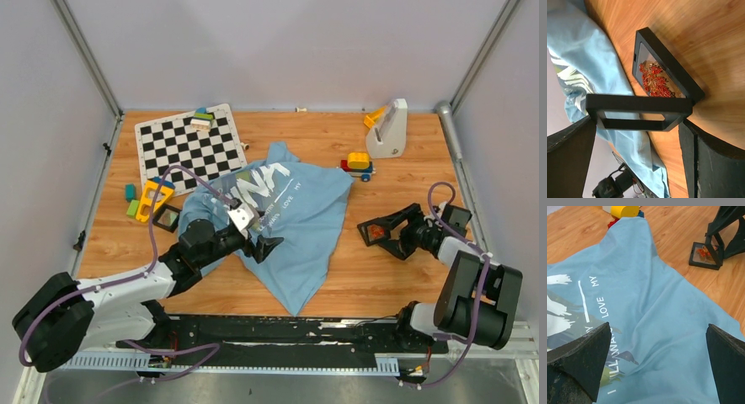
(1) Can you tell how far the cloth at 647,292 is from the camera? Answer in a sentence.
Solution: In this image, the depth of the cloth at 647,292 is roughly 33.9 cm.
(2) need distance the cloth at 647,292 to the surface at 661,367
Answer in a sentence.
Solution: A string stretched from the cloth at 647,292 to the surface at 661,367 would measure 13.9 cm.
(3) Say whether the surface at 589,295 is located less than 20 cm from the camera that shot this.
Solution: No.
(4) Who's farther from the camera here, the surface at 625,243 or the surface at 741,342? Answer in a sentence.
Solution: Depth comparison of the surface at 625,243 and the surface at 741,342: the farther is the surface at 625,243.
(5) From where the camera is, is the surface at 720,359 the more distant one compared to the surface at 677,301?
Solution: No.
